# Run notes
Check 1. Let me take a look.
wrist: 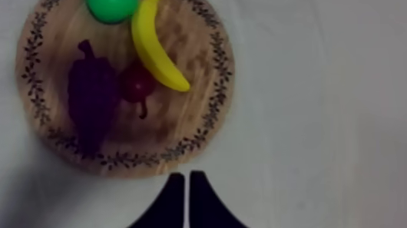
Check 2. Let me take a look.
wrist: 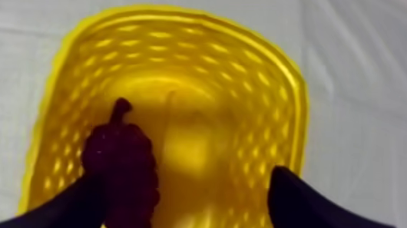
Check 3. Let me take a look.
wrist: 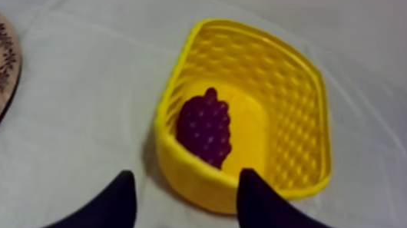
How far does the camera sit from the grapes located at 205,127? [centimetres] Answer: 31.3 centimeters
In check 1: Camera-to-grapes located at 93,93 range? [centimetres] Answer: 32.0 centimeters
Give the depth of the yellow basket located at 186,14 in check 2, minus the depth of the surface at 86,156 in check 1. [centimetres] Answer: -14.4 centimeters
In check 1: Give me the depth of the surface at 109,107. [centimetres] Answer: 32.9 centimeters
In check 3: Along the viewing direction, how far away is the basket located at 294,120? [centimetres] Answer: 37.2 centimeters
